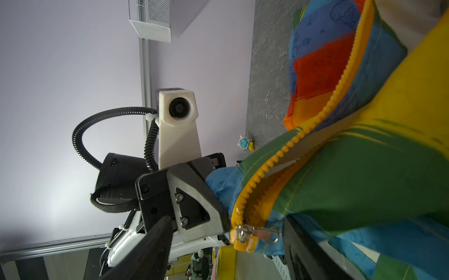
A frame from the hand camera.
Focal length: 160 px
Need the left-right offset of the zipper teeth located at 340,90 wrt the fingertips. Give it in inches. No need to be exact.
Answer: From here, 2 in right.
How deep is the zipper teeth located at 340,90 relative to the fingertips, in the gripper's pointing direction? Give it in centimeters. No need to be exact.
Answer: Around 2 cm to go.
